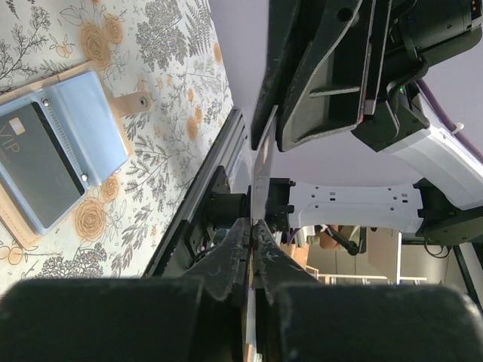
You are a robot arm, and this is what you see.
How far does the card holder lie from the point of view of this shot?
0.248 m.
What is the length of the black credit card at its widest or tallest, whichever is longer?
Maybe 0.084 m.
